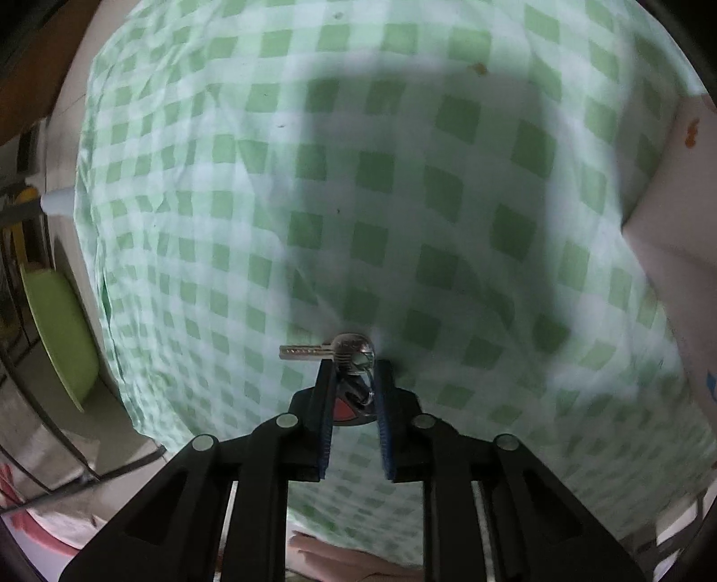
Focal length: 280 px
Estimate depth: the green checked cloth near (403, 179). 8.2 cm
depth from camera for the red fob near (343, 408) 12.5 cm
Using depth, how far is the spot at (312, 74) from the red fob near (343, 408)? 14.4 cm
